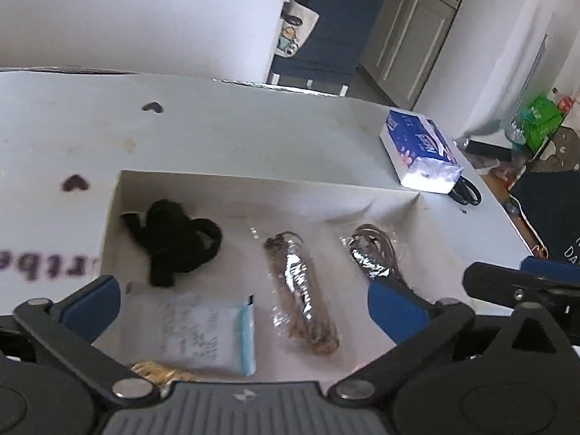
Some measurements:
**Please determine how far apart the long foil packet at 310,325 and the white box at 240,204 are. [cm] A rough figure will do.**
Approximately 13 centimetres.

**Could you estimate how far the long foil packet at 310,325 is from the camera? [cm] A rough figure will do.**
Approximately 29 centimetres.

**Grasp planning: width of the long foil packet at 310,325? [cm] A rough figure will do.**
Approximately 4 centimetres.

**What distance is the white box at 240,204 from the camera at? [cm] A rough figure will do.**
Approximately 36 centimetres.

